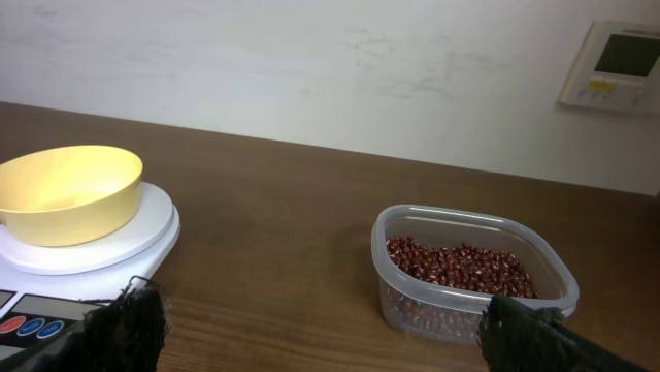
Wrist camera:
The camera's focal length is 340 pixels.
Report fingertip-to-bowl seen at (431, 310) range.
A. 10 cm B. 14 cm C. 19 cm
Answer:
C
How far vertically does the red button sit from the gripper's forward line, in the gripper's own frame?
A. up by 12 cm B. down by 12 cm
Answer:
B
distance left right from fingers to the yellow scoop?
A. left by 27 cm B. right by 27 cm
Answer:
A
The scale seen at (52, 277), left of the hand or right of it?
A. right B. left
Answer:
B
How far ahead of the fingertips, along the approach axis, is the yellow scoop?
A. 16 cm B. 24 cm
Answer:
B
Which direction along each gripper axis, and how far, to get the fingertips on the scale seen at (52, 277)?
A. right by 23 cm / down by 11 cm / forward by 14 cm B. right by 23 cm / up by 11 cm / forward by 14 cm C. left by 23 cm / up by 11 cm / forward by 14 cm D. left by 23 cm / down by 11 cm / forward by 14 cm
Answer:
D
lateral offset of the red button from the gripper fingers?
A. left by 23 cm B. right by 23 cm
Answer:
A
